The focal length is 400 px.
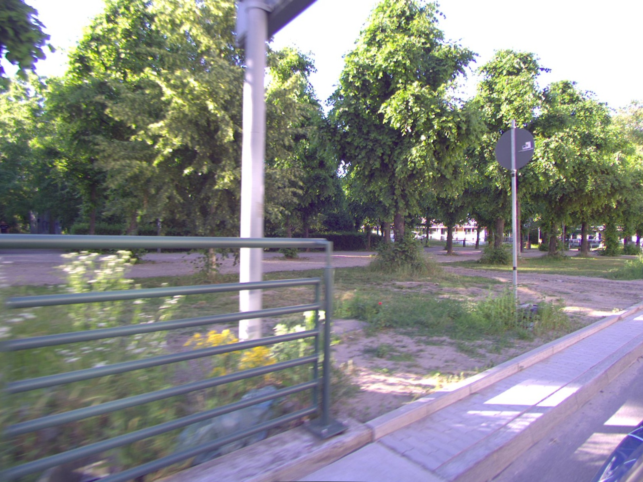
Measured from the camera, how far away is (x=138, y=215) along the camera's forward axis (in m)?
8.24

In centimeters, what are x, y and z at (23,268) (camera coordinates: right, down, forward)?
(-890, 80, 1189)

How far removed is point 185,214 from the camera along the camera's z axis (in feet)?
31.5

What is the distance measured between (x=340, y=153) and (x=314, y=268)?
13.8 feet

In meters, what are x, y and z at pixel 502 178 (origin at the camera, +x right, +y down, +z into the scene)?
(7.64, -2.54, 16.90)

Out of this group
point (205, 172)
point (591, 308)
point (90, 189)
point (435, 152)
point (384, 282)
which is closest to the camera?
point (591, 308)

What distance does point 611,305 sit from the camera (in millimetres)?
7796

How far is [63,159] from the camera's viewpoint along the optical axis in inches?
783

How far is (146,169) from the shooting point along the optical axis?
8.35 m

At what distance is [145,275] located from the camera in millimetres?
11355

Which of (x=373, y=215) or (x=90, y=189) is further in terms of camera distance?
(x=373, y=215)

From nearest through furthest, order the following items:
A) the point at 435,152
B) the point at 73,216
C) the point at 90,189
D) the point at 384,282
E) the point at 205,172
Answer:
the point at 205,172 < the point at 384,282 < the point at 435,152 < the point at 90,189 < the point at 73,216

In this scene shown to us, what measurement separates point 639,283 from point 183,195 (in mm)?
13265

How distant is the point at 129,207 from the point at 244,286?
343 centimetres

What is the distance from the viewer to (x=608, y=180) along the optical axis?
2037 cm

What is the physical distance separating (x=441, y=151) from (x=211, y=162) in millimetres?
7363

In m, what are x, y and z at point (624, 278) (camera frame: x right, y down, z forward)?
(9.79, 1.17, 12.94)

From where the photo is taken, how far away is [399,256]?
13.7 metres

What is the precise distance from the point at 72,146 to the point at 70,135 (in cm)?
46

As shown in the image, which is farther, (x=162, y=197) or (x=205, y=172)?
(x=205, y=172)

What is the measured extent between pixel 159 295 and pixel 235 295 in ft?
4.82

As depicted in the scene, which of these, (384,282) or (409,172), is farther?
(409,172)

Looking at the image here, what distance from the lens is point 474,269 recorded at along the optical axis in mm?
16466
